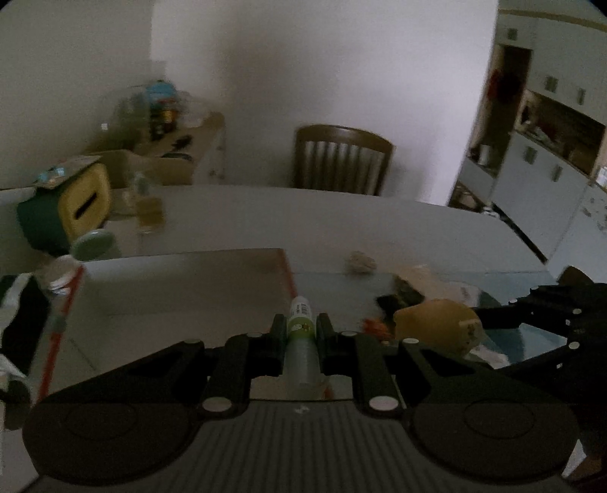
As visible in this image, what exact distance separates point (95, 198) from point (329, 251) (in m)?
0.49

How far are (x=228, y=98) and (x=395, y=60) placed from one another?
2.549 ft

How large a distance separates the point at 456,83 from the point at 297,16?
32.68 inches

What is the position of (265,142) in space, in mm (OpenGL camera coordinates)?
(-162, 507, -1246)

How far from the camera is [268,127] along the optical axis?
3.939 ft

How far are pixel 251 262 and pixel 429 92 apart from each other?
50.83 inches

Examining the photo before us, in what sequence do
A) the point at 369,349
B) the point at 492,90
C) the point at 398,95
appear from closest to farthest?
1. the point at 369,349
2. the point at 398,95
3. the point at 492,90

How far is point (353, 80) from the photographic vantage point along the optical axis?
3.563 feet

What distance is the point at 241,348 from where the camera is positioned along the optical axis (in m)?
0.09

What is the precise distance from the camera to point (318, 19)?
2.922 feet

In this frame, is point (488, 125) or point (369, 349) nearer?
point (369, 349)

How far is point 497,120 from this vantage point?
2.26m

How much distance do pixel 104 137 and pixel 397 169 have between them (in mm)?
1317

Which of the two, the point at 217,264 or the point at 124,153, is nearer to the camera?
the point at 217,264

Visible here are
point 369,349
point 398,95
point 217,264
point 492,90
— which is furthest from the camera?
point 492,90

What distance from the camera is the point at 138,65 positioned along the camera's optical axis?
800 millimetres

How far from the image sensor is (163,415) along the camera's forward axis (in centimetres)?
5.2

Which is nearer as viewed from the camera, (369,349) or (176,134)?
(369,349)

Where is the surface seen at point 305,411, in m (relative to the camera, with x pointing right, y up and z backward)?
(0.001, -0.036, -0.057)

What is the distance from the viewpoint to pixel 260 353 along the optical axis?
0.10m

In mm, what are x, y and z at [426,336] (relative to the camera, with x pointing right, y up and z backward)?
(79, -52, -159)

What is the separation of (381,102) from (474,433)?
1.38 m

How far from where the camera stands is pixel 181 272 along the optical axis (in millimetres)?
342
